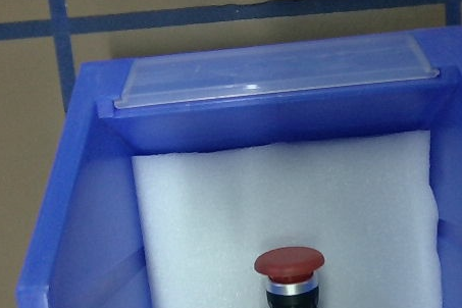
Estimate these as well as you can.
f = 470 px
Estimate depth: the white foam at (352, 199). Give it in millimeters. 275 millimeters
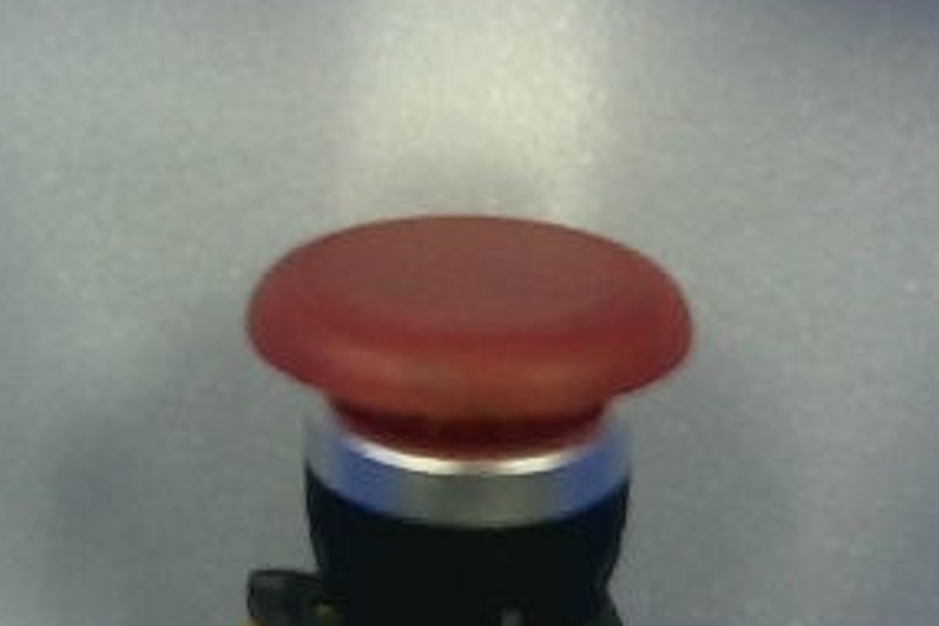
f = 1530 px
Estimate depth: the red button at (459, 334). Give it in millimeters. 123 millimeters
